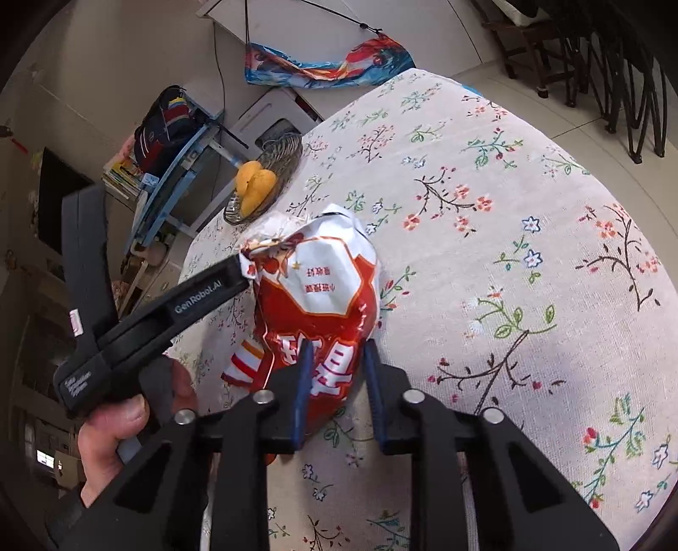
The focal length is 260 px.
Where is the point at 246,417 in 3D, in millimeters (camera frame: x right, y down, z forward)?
(-28, 39, 67)

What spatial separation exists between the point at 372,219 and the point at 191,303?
12.8 centimetres

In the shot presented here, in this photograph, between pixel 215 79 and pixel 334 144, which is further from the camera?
pixel 215 79

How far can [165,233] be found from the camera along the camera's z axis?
147.3 cm

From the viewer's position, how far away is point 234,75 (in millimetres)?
898

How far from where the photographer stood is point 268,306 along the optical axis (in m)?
0.136

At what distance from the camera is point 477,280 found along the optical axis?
4.33 inches

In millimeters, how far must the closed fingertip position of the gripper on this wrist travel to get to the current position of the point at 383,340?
23

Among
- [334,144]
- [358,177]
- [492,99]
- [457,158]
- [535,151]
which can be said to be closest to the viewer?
[535,151]

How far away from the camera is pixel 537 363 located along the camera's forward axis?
3.02 inches

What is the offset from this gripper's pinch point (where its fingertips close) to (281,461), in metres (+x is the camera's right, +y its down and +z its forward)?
(-0.037, 0.072, 0.002)

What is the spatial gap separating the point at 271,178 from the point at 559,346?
12.43 inches

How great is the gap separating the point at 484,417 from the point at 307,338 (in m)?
0.090

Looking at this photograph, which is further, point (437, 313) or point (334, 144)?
point (334, 144)

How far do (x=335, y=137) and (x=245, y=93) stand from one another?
3.822 feet

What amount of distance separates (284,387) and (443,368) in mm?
67

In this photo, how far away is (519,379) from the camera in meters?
0.079

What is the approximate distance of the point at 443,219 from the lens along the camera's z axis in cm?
13.7

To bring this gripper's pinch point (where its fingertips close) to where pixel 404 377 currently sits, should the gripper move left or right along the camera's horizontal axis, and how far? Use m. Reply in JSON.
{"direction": "right", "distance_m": 0.023}

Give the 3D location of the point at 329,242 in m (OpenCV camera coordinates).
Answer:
(-0.005, -0.020, 0.122)

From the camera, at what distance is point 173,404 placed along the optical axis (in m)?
0.125

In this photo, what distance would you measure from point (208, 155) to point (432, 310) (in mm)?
1250

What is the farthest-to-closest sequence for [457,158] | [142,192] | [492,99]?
1. [142,192]
2. [492,99]
3. [457,158]

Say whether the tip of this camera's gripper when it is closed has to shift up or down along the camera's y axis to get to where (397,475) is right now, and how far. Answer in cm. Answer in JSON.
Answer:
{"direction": "down", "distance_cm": 4.8}

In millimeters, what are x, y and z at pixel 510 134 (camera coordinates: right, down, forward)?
(116, -101, 126)

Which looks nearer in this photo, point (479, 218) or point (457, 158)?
point (479, 218)

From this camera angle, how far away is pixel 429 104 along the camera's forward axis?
0.197 metres
